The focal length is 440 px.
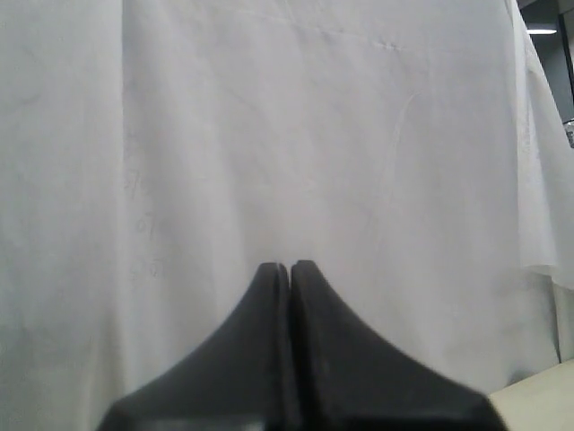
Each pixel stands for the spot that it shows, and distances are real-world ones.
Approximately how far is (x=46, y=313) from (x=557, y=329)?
1159 millimetres

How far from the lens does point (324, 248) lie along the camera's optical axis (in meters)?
0.855

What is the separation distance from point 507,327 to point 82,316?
3.030 ft

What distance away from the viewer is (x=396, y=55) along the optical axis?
3.227ft

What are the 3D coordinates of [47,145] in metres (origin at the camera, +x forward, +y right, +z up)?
(0.650, -0.346, 0.072)

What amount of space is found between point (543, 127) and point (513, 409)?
2.175ft

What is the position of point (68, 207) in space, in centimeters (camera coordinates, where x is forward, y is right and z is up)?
(65.2, -31.7, -1.8)

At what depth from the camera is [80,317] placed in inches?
25.30

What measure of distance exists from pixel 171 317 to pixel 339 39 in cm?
63.1

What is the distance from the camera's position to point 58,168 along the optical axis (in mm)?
653

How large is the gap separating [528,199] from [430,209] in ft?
0.951

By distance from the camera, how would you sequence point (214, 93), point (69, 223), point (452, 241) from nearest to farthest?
point (69, 223) < point (214, 93) < point (452, 241)

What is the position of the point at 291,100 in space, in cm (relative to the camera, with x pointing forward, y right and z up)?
(85.6, 1.1, 18.5)

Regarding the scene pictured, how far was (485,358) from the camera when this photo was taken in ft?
3.306

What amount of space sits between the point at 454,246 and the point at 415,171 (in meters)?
0.195

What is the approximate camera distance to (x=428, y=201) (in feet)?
3.228

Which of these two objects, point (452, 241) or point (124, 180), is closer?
point (124, 180)

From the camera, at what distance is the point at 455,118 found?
3.428ft

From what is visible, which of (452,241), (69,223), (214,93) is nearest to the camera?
(69,223)

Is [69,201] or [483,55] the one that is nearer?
[69,201]

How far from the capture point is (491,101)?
111.0 centimetres

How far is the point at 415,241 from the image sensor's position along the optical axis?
95.8 cm
